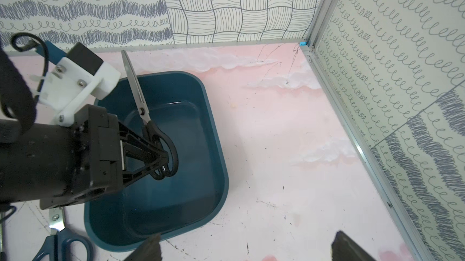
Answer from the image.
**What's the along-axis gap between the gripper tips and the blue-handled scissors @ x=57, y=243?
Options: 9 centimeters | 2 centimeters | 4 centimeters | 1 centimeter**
9 centimeters

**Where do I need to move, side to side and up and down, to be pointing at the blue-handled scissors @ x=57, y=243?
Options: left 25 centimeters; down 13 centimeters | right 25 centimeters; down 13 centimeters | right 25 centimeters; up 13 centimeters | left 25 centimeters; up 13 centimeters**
left 25 centimeters; down 13 centimeters

